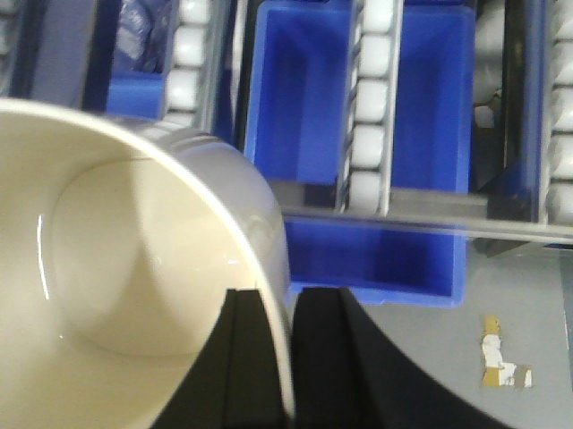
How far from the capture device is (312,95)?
34.41 inches

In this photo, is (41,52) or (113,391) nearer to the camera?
(113,391)

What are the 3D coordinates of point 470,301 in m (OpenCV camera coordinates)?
(0.405, 0.224, 0.977)

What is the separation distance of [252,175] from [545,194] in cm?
27.4

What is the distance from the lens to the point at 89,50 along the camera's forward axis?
0.333 meters

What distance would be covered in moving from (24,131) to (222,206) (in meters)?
0.069

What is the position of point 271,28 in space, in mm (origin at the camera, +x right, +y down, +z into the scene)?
(-24, -301, 776)

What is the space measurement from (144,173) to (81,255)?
1.72 inches

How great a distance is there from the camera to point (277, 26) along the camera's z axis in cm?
77.6

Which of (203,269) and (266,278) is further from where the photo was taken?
(203,269)

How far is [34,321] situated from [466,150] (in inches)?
27.05

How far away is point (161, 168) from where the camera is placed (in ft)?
0.550

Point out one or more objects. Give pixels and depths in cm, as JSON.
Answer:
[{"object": "white bin", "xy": [117, 269], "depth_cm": 18.0}, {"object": "roller tracks", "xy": [366, 117], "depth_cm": 33.4}]

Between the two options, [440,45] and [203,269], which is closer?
[203,269]

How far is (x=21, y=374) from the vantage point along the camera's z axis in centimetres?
15.8

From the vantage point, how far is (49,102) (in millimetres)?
337

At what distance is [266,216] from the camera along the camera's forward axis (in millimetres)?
121

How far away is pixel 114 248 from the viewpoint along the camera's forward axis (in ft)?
0.583
